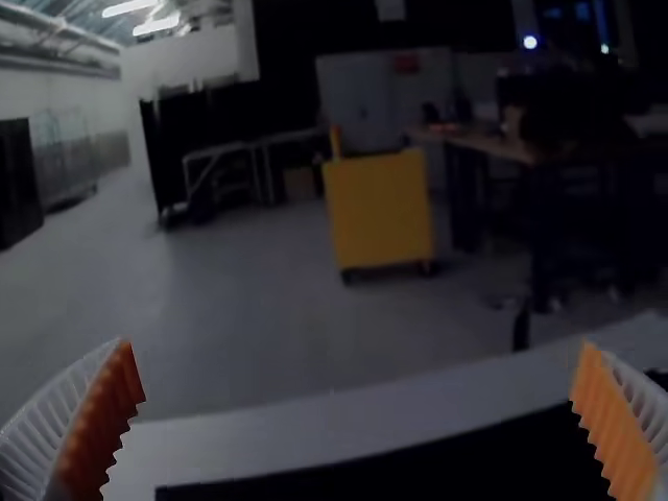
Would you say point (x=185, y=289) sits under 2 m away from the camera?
No.

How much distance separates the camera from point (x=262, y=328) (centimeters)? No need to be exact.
360 cm.

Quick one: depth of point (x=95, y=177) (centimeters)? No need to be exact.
740 cm.

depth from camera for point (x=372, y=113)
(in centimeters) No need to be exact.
612 cm.

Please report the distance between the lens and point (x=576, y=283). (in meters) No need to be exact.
3.69 m.

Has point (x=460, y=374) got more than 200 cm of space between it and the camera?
No.

